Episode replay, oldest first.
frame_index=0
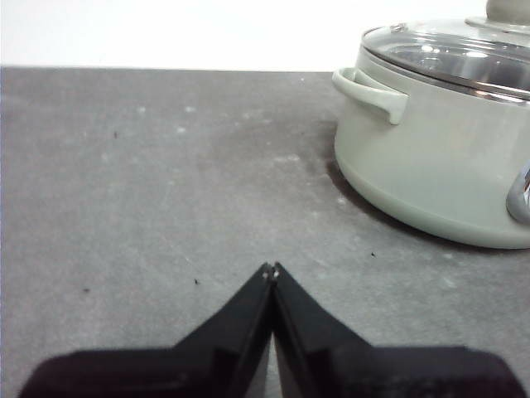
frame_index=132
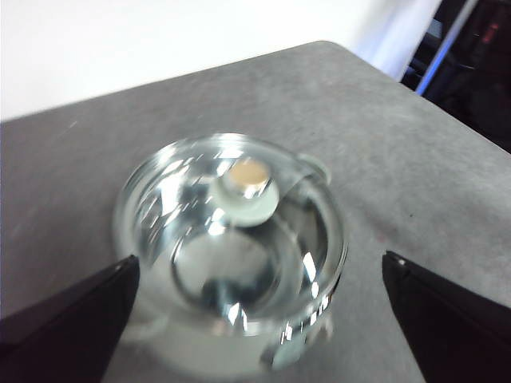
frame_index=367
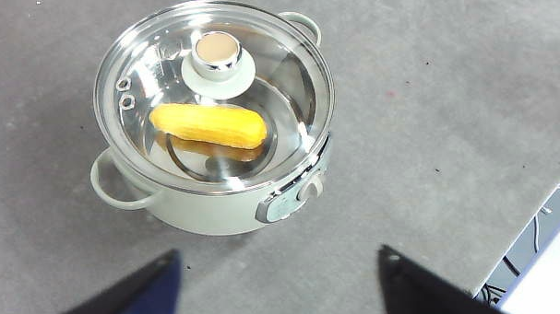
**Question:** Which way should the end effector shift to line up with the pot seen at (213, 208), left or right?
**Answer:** left

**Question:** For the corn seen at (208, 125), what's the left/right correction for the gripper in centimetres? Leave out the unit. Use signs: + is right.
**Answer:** -7.6

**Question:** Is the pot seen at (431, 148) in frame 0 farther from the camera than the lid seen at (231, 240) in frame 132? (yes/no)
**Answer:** No.

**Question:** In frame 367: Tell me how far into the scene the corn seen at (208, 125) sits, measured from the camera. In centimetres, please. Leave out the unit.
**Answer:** 45.0

